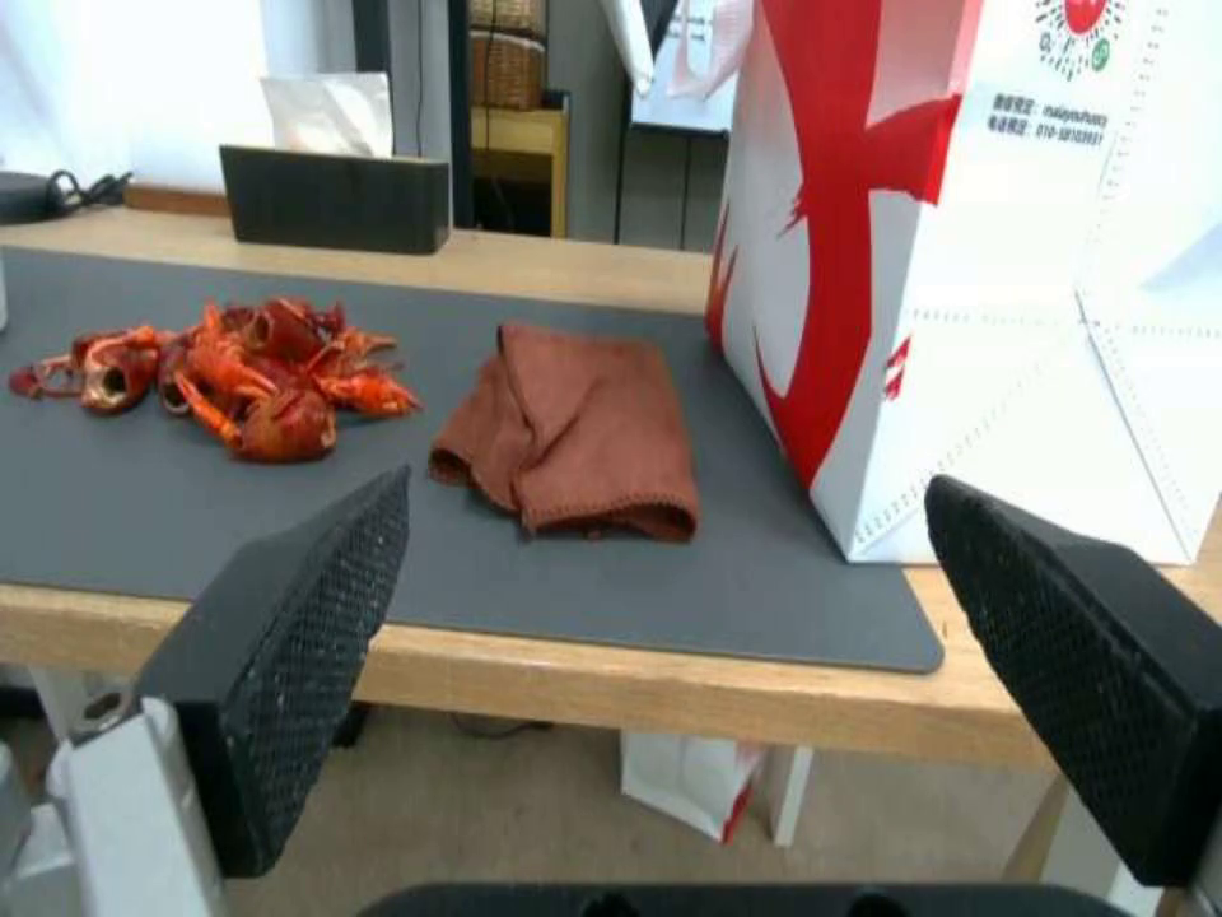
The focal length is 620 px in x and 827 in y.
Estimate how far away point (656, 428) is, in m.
0.358
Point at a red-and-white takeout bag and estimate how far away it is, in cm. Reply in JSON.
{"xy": [969, 256], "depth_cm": 25.1}
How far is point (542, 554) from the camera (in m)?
0.285
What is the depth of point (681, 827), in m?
1.055
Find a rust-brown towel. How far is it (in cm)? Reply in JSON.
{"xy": [573, 434], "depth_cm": 33.5}
